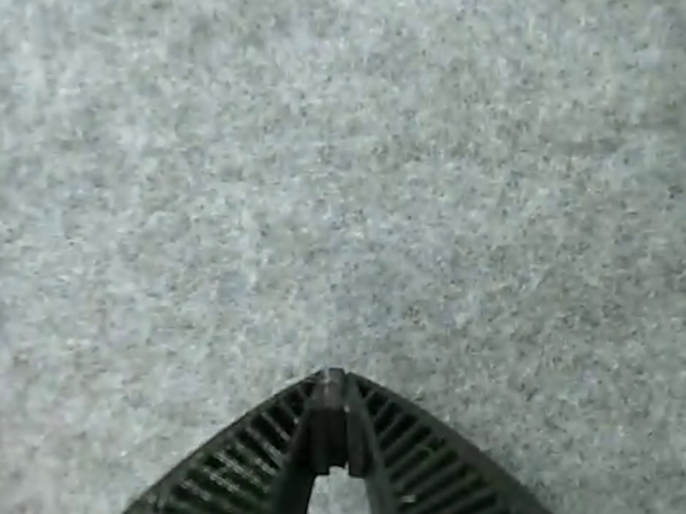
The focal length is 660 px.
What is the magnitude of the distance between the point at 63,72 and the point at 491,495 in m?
0.123

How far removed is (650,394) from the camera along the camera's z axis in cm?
13.2

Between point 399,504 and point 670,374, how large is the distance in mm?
73

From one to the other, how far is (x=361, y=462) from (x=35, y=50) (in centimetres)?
11.2

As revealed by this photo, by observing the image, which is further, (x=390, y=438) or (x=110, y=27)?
(x=110, y=27)

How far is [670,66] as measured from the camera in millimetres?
139

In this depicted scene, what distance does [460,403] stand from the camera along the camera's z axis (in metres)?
0.135

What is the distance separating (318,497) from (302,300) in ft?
0.132

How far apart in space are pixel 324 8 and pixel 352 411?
8.7 centimetres

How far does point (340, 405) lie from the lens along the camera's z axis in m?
0.118

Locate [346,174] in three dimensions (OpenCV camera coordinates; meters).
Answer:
(0.001, -0.017, 0.141)

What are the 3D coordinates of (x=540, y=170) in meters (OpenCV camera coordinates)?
(0.042, -0.018, 0.139)

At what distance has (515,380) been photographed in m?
0.134

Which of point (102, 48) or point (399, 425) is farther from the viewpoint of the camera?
point (102, 48)

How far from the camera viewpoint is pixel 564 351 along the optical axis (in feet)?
0.441

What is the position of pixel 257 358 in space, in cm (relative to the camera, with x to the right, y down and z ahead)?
(-1.8, 2.1, 13.8)

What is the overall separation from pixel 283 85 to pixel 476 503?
9.5cm

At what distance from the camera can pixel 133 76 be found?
5.78 inches

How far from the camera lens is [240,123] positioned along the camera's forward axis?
0.144 m

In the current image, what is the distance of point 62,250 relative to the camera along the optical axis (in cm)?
14.4

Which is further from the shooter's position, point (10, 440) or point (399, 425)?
point (10, 440)
